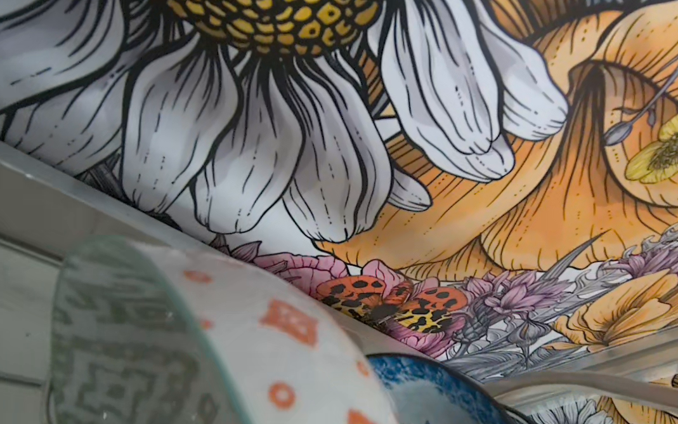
Prompt: Which is further off, the spot at (208, 21) or the spot at (675, 169)?
Response: It would be the spot at (675, 169).

Prompt: does the spot at (440, 282) exceed 0.71 m in distance from the camera
Answer yes or no.
Response: No.

Prompt: What is the depth value of the spot at (256, 80)? Give it in metres. Roughly is fine.
Response: Estimated at 0.19 m.

